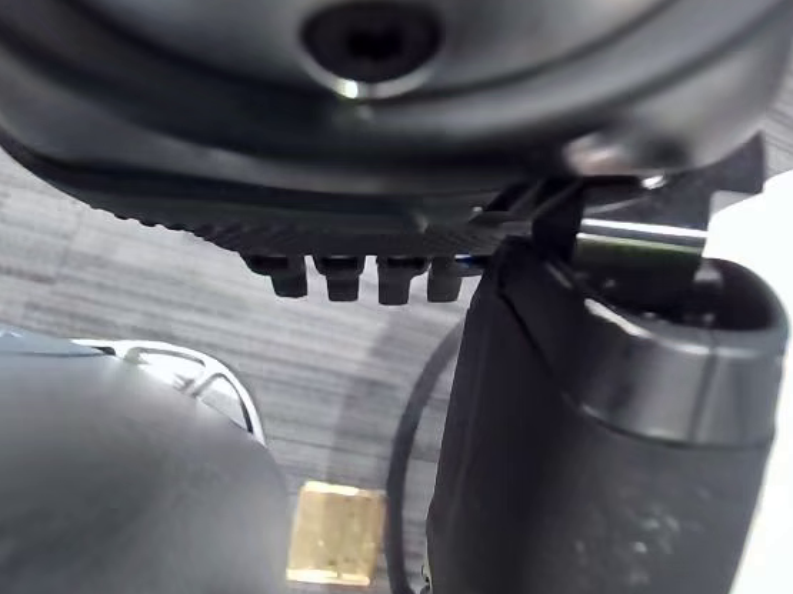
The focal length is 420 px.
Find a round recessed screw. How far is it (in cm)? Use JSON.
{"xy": [369, 32], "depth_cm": 4.0}
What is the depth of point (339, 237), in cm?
7.6
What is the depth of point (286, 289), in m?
0.137
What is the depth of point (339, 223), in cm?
6.4
